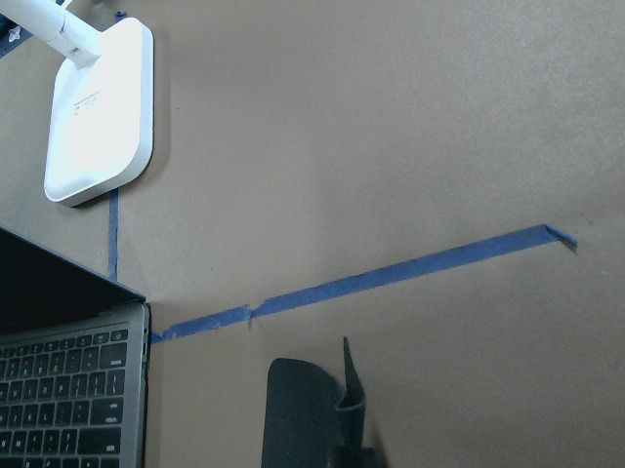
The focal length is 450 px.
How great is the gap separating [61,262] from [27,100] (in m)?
0.327

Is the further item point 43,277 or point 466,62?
point 43,277

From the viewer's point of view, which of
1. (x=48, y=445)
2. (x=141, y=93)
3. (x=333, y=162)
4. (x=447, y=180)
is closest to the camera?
(x=447, y=180)

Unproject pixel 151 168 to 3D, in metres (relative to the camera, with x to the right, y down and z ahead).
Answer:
(-0.134, -0.053, 0.375)

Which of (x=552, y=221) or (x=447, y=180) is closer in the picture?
(x=552, y=221)

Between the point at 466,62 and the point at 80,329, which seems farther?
the point at 80,329

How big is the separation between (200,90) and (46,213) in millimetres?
196

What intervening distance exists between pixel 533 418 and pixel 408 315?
74 mm

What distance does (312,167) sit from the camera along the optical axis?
11.78 inches

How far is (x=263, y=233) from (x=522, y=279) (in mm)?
161

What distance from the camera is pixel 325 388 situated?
25.1 cm

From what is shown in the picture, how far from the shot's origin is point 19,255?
0.879ft

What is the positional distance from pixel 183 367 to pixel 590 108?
11.26 inches

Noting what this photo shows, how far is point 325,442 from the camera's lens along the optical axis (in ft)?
0.792

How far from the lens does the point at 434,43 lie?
28.2 centimetres

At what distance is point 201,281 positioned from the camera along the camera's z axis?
31.7 cm

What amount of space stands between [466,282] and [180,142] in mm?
250

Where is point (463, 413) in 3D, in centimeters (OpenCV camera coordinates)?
(7.2, 8.8, 21.8)

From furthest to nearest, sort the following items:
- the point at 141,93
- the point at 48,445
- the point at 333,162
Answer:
the point at 141,93 > the point at 48,445 > the point at 333,162

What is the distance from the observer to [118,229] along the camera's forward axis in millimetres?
373

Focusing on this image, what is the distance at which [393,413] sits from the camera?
23.4 cm

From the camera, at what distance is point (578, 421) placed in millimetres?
197

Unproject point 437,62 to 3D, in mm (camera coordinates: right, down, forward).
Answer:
(76, -104, 278)
